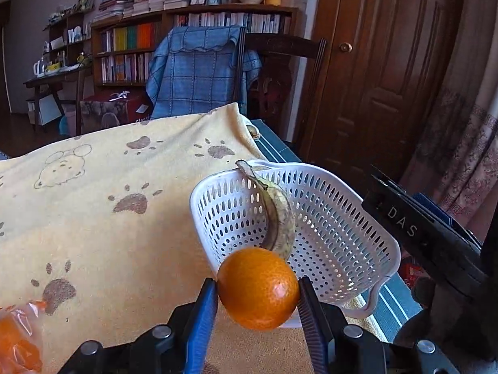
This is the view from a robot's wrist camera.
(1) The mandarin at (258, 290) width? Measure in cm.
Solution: 4cm.
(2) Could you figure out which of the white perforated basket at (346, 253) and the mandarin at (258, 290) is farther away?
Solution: The white perforated basket.
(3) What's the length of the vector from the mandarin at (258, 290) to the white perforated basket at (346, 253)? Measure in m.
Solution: 0.18m.
